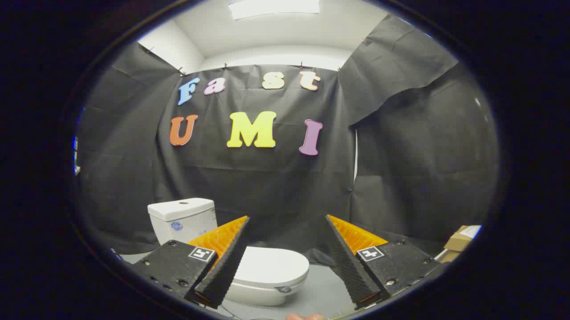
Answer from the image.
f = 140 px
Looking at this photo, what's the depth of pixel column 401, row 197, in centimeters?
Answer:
about 50 centimeters
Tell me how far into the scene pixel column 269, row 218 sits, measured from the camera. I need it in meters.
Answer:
about 1.07 meters
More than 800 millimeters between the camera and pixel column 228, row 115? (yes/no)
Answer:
yes
